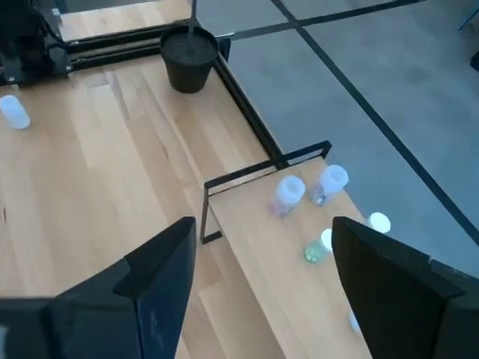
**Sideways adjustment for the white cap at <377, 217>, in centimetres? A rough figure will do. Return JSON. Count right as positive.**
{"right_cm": 17}

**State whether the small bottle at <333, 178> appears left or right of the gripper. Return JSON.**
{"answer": "right"}

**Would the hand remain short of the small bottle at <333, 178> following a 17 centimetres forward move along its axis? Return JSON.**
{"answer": true}

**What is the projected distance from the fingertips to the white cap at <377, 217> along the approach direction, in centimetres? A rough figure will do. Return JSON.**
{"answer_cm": 26}

